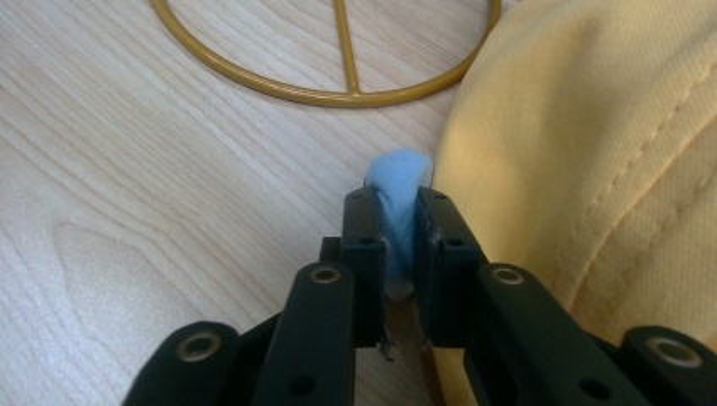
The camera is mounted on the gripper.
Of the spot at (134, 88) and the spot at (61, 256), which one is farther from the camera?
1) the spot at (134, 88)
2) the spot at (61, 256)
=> 1
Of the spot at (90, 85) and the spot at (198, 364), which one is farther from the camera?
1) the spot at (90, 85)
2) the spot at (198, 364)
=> 1
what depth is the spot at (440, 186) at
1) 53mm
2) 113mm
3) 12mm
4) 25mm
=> 2
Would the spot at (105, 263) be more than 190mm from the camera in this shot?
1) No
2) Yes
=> 1
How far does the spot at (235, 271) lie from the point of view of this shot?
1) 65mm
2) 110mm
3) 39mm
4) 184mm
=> 2
